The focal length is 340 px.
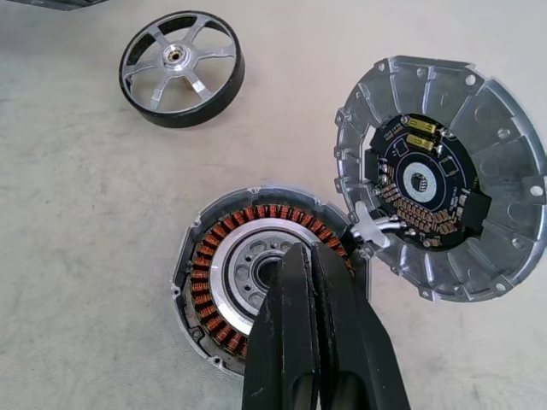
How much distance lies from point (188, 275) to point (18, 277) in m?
0.080

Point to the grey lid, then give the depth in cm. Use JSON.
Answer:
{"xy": [444, 170], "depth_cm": 10.2}

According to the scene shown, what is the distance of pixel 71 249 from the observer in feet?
0.525

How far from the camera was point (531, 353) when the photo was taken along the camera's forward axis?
148 mm

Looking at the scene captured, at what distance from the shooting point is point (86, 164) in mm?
184

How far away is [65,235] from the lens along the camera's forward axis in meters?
0.163

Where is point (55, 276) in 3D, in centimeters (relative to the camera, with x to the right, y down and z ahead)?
(-9.7, 3.3, 15.3)

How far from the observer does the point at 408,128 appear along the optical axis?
11.0 cm

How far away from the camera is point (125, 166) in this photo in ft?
0.607

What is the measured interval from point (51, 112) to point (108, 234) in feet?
0.302

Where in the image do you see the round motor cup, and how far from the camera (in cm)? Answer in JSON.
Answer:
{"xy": [255, 273], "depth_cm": 12.7}

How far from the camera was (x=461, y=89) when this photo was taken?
8.9 cm

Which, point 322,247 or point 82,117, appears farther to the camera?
point 82,117

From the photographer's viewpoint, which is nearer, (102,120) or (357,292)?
(357,292)

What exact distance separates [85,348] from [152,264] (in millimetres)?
43

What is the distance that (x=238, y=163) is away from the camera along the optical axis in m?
0.189

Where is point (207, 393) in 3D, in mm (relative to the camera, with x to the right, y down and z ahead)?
(-25, 77, 137)

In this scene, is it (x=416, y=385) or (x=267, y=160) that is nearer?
(x=416, y=385)

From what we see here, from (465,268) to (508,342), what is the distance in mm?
80
